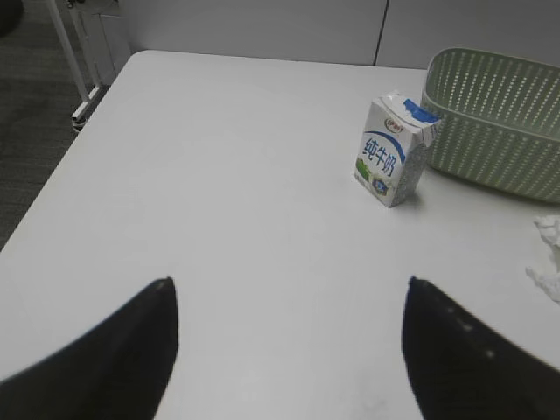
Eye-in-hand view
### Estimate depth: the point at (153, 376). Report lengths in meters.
The point at (153, 376) sits about 0.101 m away.

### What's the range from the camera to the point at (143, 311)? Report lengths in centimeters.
9.7 cm from the camera.

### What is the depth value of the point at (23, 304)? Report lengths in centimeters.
It's about 38.4 cm away.

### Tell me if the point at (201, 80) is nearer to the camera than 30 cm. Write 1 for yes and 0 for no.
0

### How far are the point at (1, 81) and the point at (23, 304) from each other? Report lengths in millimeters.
approx 1814 mm

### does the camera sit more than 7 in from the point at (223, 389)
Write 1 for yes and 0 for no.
1

